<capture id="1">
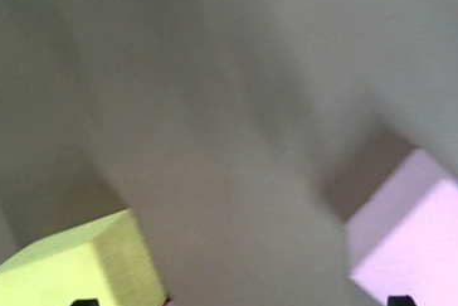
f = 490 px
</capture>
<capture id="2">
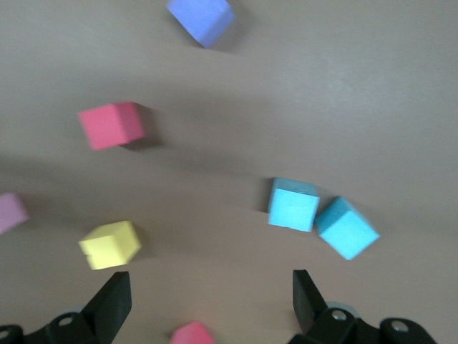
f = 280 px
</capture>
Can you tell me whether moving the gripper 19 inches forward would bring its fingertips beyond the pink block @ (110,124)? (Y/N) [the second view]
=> Y.
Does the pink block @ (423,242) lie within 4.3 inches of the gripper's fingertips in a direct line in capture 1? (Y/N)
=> Y.
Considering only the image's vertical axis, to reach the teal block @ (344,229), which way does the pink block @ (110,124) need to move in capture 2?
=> Down.
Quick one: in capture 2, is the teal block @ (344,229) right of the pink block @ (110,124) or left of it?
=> Right.
